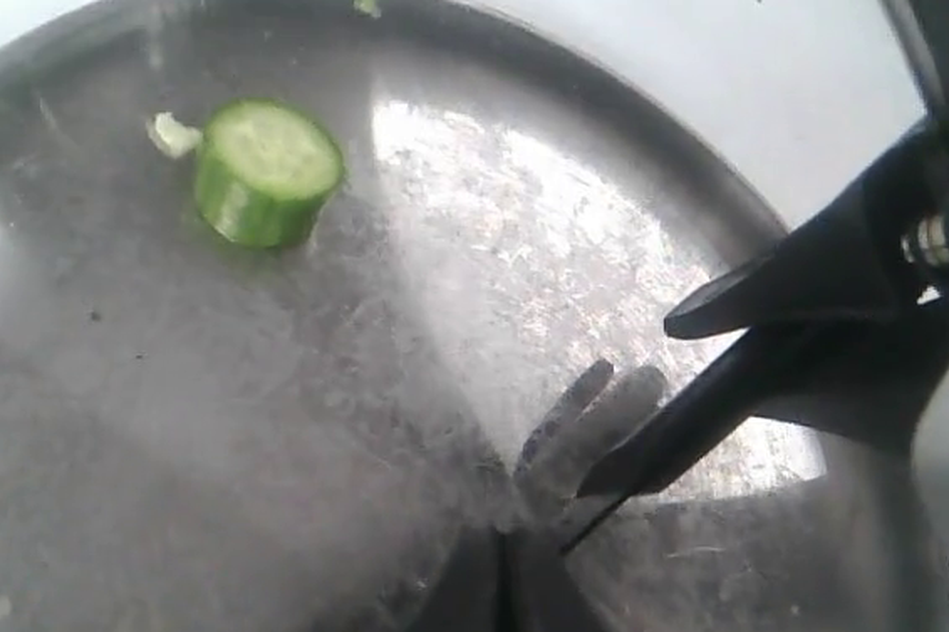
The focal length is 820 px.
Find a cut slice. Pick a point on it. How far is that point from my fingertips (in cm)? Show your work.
Where the fingertips would meet: pixel (505, 585), depth ~ 12.0 cm
Cut slice: pixel (270, 166), depth ~ 17.1 cm
Forward = object depth - fingertip depth = 17.1 - 12.0 = 5.1 cm
Right of the fingertips ~ -4.8 cm
Down from the fingertips ~ -7.3 cm
Total distance = sqrt(forward**2 + right**2 + down**2) = sqrt(5.1**2 + (-4.8)**2 + (-7.3)**2) = 10.1 cm
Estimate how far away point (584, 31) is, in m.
0.28
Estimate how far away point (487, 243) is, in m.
0.21
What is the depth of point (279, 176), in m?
0.17
